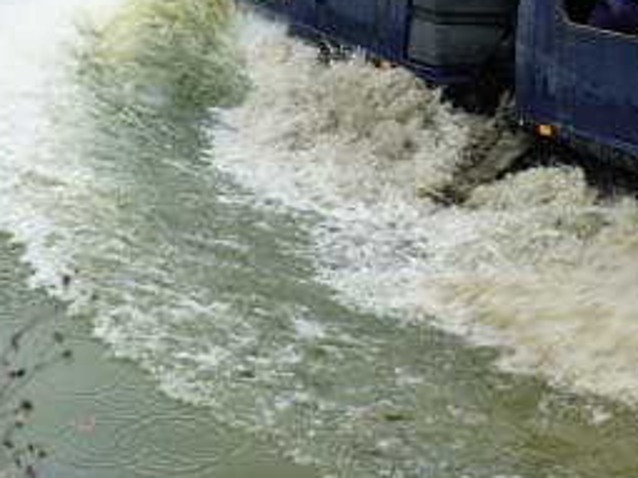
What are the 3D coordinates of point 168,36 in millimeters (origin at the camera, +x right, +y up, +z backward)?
(-1257, 1696, -16287)

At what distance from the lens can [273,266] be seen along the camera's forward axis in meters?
11.4

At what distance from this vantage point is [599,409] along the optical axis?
362 inches

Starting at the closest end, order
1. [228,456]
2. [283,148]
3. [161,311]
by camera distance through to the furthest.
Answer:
[228,456], [161,311], [283,148]

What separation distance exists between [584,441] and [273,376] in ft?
5.55

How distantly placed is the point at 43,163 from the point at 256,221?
194cm

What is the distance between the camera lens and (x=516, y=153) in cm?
1159

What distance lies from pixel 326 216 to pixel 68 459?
12.5 ft

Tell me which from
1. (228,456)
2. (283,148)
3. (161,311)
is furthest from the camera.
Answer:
(283,148)

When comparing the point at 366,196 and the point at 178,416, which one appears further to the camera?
the point at 366,196

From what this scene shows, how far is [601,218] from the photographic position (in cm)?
1076

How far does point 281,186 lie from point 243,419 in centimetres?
397

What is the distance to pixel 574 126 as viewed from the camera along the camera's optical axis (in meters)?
10.6

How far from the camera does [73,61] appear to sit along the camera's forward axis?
1628cm

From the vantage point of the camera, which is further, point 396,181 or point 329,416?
point 396,181

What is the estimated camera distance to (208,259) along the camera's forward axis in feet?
37.8

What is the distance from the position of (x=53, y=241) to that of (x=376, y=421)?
11.1ft

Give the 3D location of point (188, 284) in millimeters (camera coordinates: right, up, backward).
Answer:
(-740, -256, -11099)

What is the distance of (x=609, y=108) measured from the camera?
407 inches

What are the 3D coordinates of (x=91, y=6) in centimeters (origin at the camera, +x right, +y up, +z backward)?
(-211, 215, -1802)

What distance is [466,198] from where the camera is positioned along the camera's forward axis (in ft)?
39.1

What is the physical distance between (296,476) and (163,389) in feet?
4.20

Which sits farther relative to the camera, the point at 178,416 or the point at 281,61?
the point at 281,61
